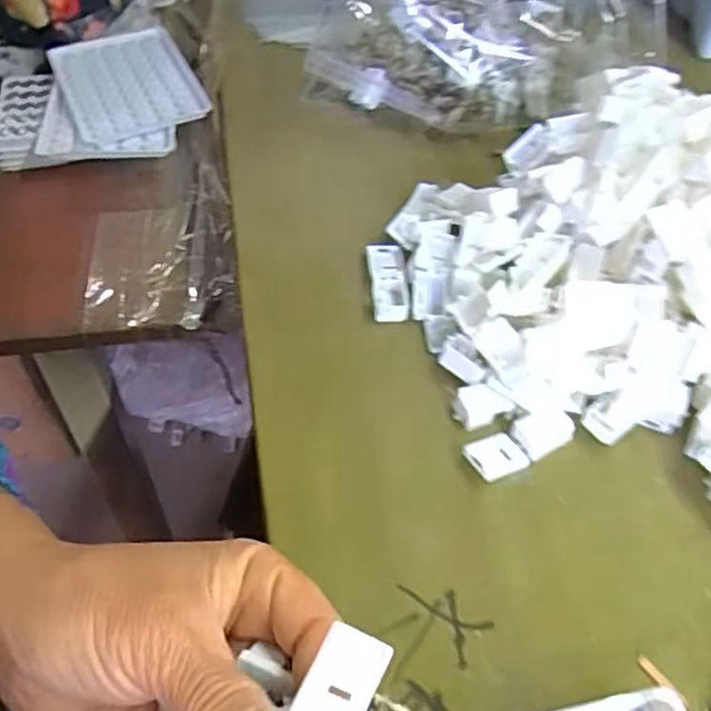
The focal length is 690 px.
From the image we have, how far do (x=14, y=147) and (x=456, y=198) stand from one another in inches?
12.78

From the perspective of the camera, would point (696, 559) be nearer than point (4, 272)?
Yes

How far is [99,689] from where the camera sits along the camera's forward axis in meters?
0.205

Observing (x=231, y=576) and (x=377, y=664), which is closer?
(x=377, y=664)

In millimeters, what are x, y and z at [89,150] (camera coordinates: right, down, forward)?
(-189, -146, 496)

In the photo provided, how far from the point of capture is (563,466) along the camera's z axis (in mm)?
329

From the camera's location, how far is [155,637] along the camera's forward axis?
201 millimetres

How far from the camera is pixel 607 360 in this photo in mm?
336

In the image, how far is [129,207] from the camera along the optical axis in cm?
49.9

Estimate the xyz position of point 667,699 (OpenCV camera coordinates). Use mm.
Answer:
(110, 121, 243)

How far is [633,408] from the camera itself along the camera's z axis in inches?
13.28

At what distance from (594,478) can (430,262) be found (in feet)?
0.473

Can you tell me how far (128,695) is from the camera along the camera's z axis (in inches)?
8.05

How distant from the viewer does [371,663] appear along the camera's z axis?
191 mm

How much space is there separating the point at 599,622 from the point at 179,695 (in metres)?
0.176

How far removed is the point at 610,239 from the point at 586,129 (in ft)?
0.212

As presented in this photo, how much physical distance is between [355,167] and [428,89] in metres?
0.095

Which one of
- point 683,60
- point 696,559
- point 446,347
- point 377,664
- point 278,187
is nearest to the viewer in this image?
point 377,664

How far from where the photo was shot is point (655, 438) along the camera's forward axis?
0.341 meters

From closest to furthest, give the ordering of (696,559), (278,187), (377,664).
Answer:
(377,664) → (696,559) → (278,187)

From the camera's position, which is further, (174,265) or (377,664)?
(174,265)

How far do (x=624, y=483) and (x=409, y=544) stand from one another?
0.108 metres

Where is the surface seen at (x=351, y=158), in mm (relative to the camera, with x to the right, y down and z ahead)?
(-2, -132, 465)
